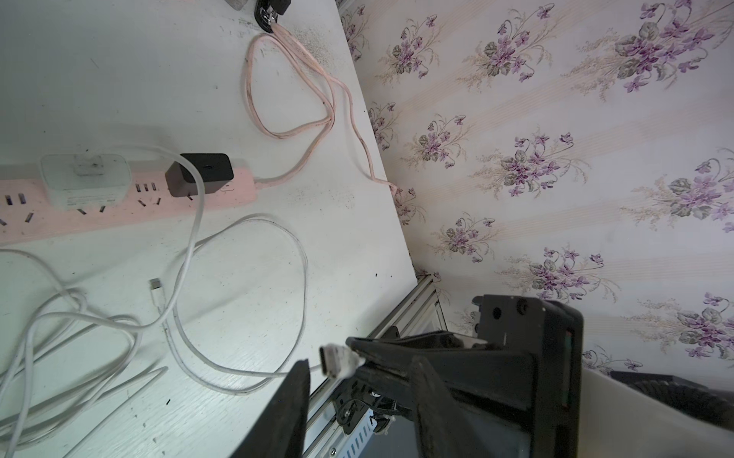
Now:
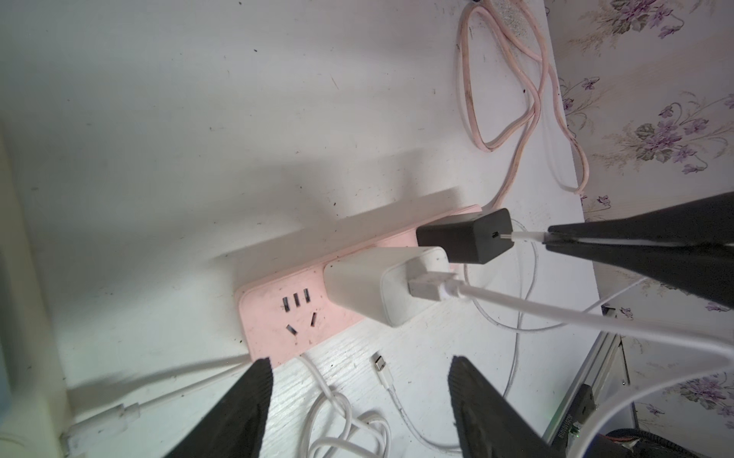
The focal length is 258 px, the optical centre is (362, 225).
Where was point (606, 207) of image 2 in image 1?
[414, 197]
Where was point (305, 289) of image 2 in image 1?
[20, 193]
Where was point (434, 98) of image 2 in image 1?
[216, 92]
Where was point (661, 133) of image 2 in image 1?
[430, 141]
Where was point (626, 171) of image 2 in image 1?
[419, 169]
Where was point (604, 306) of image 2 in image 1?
[421, 273]
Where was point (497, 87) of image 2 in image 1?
[292, 96]
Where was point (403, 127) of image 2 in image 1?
[176, 107]
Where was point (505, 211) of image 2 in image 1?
[222, 155]
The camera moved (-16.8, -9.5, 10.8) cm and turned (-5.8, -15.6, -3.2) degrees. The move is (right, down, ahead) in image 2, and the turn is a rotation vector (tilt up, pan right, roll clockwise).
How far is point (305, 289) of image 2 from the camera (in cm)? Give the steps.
In image 1: (20, 193)
Lens distortion: small
Without the rotation = (20, 193) rotated by (5.8, 15.6, 3.2) degrees = (163, 164)
Parallax in x = 163 - 305 = -142 px
Pixels from centre = 163 - 362 = -199 px
Depth = (focal length * move right - pixels from centre * move ahead) / parallax = (258 * (-16.8) - (-199) * 10.8) / (-142) = (-4334.4 - (-2149.2)) / (-142) = -2185.2 / (-142) = 15.4 cm
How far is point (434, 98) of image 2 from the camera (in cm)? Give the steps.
In image 1: (216, 92)
Lens distortion: small, but non-square pixels can throw off triangulation
Depth ~ 27.1 cm
